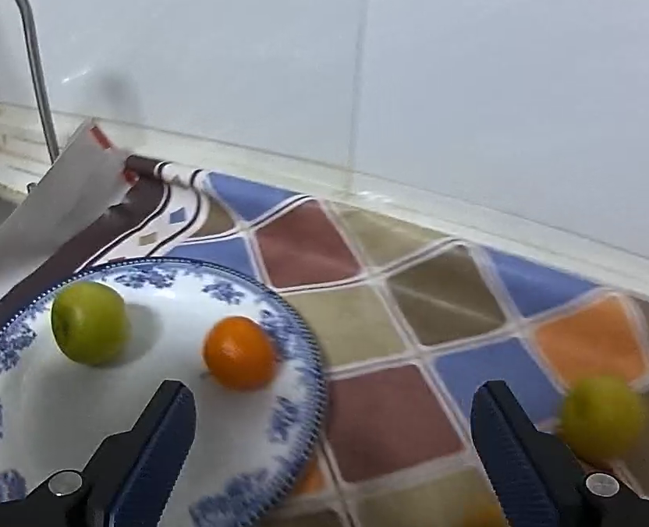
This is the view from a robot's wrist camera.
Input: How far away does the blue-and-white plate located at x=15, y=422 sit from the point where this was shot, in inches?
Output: 8.8 in
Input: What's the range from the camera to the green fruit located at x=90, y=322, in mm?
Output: 249 mm
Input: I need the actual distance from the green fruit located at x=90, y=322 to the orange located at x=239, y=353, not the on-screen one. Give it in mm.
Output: 89 mm
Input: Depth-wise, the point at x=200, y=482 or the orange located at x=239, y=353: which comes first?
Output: the point at x=200, y=482
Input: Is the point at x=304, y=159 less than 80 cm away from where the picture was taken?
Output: yes
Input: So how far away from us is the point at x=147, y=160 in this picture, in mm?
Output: 393 mm
